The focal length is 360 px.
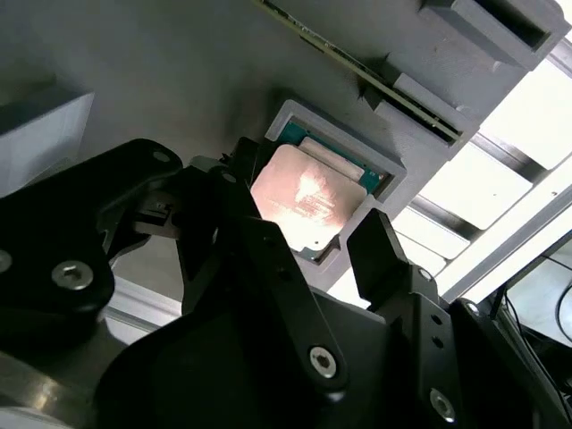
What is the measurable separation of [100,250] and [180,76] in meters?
0.092

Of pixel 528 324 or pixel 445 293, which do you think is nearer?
pixel 445 293

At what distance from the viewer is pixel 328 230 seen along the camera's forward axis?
0.155 metres

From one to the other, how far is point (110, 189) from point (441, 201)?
0.484 feet

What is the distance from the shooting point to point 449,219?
0.179 m

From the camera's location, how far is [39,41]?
13.2 cm

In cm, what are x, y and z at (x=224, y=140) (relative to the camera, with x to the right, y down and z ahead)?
(-2.5, -3.1, 15.1)

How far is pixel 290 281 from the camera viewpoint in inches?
3.06

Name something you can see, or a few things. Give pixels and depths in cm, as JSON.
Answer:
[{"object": "cpu", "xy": [302, 198], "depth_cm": 14.7}, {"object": "grey fixture", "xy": [45, 134], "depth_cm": 12.6}]

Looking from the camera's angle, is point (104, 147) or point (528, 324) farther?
point (528, 324)

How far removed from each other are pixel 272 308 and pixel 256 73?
0.321 feet

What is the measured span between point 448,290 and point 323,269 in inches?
3.31

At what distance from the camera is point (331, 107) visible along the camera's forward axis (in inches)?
5.57

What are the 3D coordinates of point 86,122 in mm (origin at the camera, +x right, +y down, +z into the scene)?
(-84, -38, 148)

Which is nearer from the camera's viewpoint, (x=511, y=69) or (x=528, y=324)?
(x=511, y=69)

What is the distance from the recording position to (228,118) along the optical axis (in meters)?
0.146

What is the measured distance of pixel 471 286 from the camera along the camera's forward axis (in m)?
0.201

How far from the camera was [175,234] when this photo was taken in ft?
0.344
